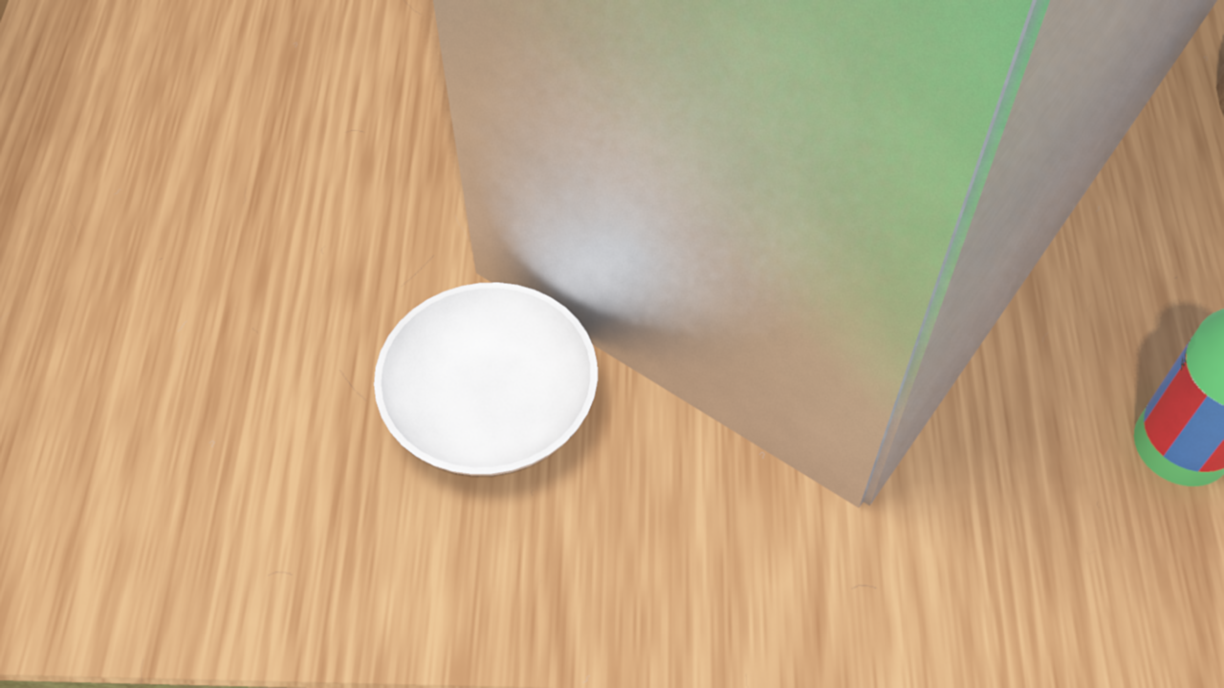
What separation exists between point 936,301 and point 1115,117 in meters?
0.231

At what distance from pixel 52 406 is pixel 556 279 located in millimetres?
252

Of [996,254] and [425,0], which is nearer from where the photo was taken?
[996,254]

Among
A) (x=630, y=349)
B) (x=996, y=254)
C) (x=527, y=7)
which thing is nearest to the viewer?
(x=527, y=7)

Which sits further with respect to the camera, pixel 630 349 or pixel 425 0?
pixel 425 0

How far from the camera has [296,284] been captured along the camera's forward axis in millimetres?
694

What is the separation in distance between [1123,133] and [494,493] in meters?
0.390

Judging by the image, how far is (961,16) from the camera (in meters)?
0.379

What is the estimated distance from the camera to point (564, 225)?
60.4 cm

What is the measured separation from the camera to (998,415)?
0.650 metres

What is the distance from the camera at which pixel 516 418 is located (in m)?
0.646

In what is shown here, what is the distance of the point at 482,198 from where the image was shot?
2.078 feet

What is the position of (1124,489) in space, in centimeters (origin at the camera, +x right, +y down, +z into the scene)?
(23.7, 6.8, 62.9)

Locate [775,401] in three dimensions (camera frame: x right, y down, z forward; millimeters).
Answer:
(72, 26, 601)

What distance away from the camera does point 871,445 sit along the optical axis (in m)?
0.577

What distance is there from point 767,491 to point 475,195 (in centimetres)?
19.4

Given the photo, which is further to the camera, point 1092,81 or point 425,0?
point 425,0

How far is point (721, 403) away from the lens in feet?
2.080

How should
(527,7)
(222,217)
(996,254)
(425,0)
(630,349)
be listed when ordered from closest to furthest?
(527,7), (996,254), (630,349), (222,217), (425,0)

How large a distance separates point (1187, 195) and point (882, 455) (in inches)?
10.44

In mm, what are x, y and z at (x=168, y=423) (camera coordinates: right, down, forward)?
(-213, 38, 651)

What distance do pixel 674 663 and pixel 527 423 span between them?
13.4cm

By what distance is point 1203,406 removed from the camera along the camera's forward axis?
1.903 feet
